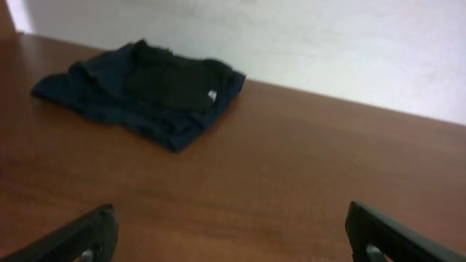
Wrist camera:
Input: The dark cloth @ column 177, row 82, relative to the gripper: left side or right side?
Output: left
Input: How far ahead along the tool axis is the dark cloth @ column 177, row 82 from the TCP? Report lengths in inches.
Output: 12.6 inches
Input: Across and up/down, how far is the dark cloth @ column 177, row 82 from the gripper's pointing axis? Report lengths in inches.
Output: left: 3.7 inches, down: 1.1 inches
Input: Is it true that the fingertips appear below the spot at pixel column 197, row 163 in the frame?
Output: yes
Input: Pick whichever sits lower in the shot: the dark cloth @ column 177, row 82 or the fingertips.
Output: the fingertips
